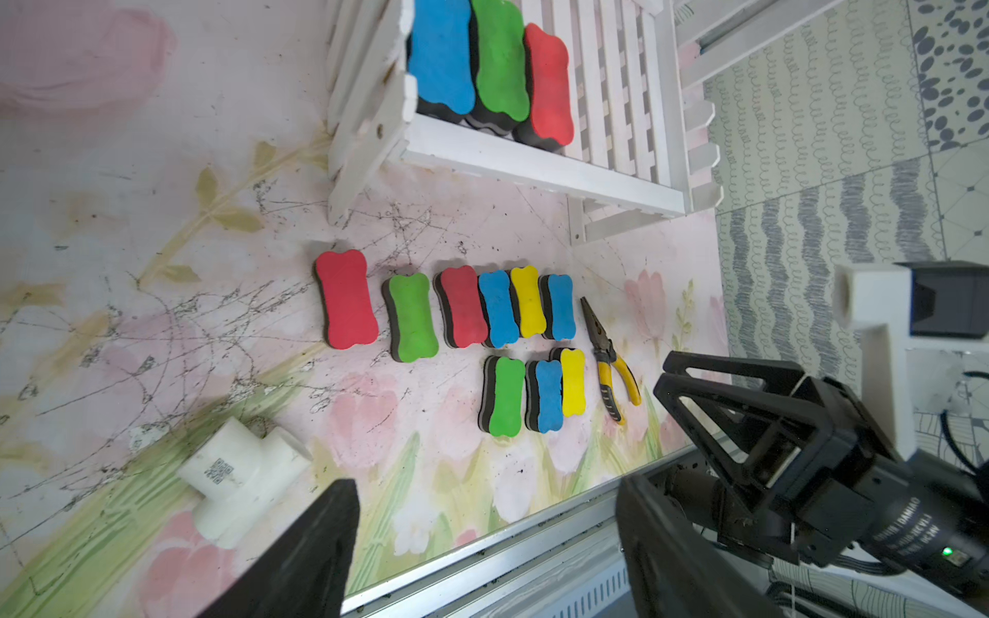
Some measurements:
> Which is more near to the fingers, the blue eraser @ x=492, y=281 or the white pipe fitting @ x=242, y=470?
white pipe fitting
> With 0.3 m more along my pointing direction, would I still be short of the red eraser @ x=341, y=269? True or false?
false
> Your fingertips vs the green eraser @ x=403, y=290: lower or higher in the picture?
lower
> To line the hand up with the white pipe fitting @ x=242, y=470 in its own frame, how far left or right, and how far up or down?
0.150 m left, 0.094 m down
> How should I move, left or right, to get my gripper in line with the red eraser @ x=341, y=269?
left
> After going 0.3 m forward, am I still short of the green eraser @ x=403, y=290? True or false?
false
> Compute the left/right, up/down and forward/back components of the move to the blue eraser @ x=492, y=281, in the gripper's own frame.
0.005 m right, 0.053 m down, 0.257 m forward
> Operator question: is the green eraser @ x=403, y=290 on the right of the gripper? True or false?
false
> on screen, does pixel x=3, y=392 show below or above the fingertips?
above
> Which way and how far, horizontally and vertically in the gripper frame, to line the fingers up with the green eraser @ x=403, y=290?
0.072 m left, 0.037 m down
